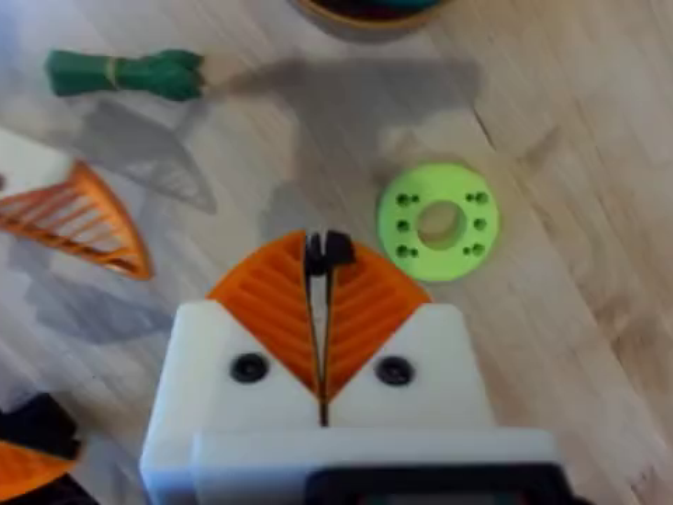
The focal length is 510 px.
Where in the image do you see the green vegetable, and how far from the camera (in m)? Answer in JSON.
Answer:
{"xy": [125, 73], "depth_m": 0.326}

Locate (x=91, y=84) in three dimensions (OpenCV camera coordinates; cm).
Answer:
(-16.3, -11.2, 33.3)

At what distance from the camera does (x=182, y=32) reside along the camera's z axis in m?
0.35

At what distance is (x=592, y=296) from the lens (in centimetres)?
43.5

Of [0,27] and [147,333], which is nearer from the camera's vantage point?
[0,27]

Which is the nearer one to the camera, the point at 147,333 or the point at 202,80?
the point at 202,80

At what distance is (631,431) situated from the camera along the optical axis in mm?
475

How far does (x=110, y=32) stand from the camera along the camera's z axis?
0.34 meters

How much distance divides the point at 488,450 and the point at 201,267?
0.32 meters

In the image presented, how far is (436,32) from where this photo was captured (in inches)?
14.34

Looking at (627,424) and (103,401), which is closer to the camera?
(103,401)

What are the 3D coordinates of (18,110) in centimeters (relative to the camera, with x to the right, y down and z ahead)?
(-22.3, -10.0, 34.8)

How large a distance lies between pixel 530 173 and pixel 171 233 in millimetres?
278

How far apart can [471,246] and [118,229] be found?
260 millimetres

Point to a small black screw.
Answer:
(330, 250)

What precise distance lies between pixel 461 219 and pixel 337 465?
12.22 inches

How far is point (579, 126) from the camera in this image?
39.4 cm

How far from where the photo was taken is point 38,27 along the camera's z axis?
1.099 feet

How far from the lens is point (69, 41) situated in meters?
0.34

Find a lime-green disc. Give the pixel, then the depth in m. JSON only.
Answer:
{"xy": [439, 222], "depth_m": 0.398}
